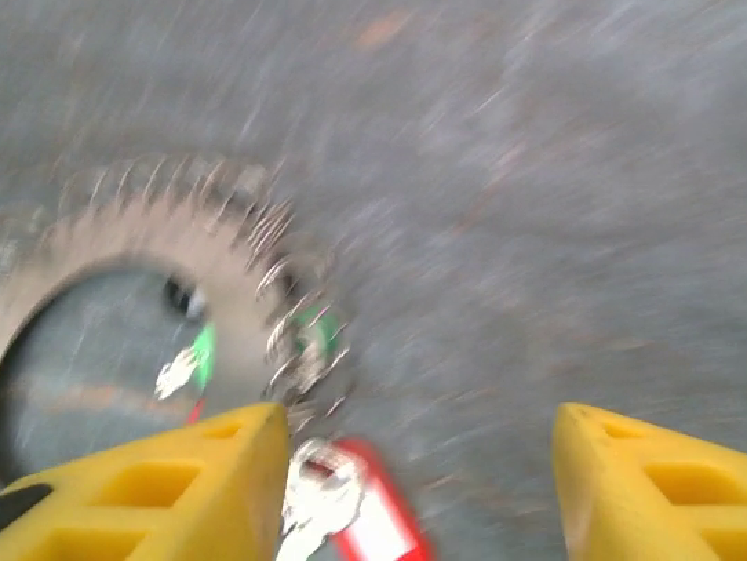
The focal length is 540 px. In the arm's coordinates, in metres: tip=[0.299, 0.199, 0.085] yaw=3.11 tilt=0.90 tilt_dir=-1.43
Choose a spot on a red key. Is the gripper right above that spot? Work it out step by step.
Red key: at (385, 532)
Spot straight below the gripper: (472, 446)
Gap right in the picture ~ -0.025 m
Gap up in the picture ~ -0.023 m
Picture right, in the arm's axes = (cos(yaw), sin(yaw)) = (cos(3.11), sin(3.11)) = (-1.000, 0.032)
Picture up, in the arm's axes = (-sin(yaw), cos(yaw)) = (-0.032, -1.000)
Move = gap right * picture right + gap up * picture up = -0.025 * (-1.000, 0.032) + (-0.023) * (-0.032, -1.000) = (0.026, 0.022) m
New position = tip + move = (0.299, 0.199) + (0.026, 0.022) = (0.325, 0.221) m
Distance to move = sqrt(0.026**2 + 0.022**2) = 0.034 m
Lined up (within 0.02 m)? 0.034 >= 0.02, so no
